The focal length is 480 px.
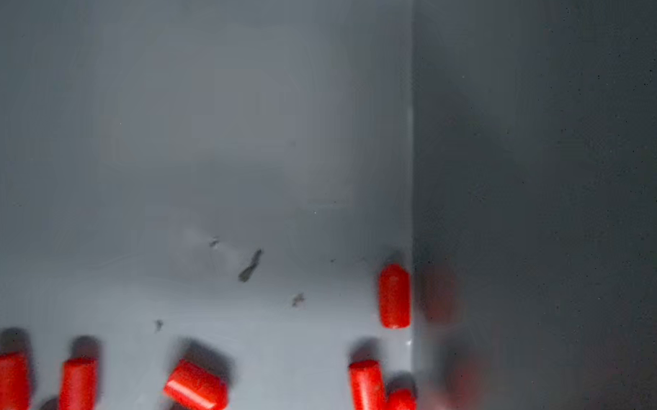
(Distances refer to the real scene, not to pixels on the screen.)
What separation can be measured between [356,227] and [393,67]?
49 millimetres

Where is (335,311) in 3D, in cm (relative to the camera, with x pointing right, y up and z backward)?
(0.3, -3.3, -15.7)

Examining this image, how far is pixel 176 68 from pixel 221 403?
9.5 centimetres

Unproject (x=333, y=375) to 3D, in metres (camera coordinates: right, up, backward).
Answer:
(0.002, -0.053, -0.156)

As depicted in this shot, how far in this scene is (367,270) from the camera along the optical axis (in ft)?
0.519

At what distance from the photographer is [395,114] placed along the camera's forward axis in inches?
6.26

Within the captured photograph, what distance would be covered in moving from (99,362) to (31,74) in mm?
80

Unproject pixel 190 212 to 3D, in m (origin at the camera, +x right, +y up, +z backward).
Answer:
(-0.041, -0.003, -0.150)

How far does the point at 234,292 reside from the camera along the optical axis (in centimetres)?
15.2

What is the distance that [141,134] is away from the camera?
148 mm

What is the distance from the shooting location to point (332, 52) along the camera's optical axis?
15.6cm

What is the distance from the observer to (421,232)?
0.153 metres

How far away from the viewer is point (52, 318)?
145 mm

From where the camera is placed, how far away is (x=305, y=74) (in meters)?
0.155

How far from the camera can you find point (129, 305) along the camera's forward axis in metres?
0.148

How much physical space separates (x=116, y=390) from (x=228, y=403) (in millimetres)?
33

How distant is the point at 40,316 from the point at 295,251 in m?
0.076

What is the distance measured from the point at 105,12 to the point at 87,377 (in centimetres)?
9.8
